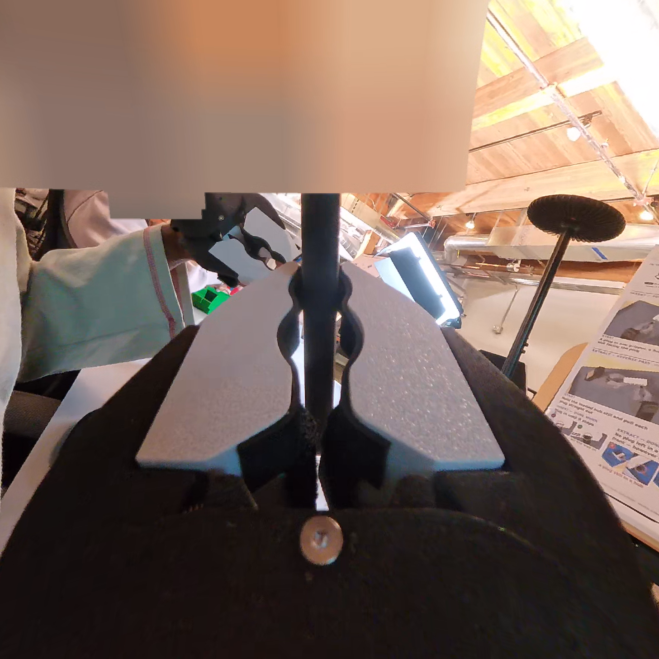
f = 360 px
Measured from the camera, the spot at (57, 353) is 35.0 cm away.
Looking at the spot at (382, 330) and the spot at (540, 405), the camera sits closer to the spot at (382, 330).
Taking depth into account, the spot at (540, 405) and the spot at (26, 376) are 69.4 cm apart.
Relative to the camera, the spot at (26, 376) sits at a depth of 35.3 cm.
